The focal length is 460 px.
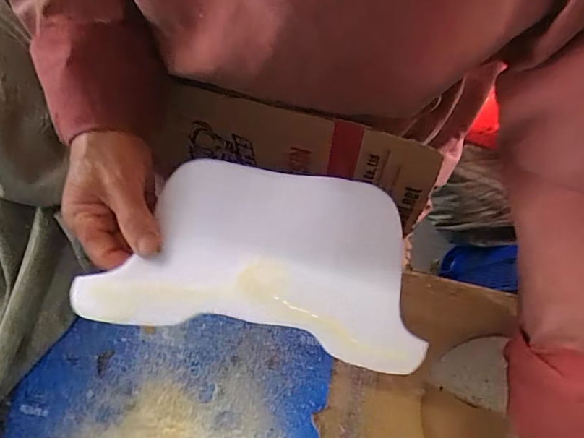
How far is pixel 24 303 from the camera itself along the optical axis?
1.407ft

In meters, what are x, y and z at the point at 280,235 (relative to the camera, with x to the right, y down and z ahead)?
(-0.009, 0.013, 0.354)

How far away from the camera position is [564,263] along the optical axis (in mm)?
319

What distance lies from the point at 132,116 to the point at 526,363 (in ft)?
1.225

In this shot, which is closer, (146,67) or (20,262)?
(146,67)

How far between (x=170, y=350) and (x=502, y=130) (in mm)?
363

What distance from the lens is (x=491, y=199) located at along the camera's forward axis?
0.905m

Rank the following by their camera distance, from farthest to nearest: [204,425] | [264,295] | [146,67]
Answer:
[204,425], [146,67], [264,295]

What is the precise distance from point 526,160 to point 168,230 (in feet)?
0.890

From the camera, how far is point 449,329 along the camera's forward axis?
45.1 cm

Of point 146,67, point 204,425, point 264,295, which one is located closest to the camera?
point 264,295

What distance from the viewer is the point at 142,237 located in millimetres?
342

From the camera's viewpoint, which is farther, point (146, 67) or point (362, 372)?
point (362, 372)

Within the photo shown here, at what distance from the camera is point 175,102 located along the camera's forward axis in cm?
46.4

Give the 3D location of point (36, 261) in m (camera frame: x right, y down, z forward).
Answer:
(-0.245, 0.041, 0.442)

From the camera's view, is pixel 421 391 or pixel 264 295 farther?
pixel 421 391

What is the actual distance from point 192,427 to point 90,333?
0.138 metres

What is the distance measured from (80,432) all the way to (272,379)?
0.620ft

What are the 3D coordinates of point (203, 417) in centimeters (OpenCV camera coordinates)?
(-8.5, 19.1, 44.0)

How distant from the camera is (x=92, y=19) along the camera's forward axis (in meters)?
0.366

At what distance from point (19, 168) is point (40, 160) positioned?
0.065 feet

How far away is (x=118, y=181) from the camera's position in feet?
1.122

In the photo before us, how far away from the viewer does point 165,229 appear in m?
0.352
